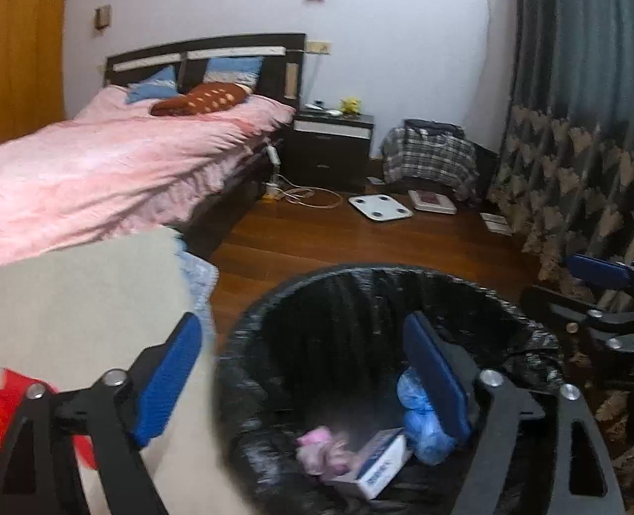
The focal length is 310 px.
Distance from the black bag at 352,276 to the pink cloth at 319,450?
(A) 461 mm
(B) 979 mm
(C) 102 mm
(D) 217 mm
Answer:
D
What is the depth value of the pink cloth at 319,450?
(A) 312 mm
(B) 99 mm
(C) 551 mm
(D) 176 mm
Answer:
A
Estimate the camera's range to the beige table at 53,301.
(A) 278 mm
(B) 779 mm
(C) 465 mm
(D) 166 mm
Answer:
A
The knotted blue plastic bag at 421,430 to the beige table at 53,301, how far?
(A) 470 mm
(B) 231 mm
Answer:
A
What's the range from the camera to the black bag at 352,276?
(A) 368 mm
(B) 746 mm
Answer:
A
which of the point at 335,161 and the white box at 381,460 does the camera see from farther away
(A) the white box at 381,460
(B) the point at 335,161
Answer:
B
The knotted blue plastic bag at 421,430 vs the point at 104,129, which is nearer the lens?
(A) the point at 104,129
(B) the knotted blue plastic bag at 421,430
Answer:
B
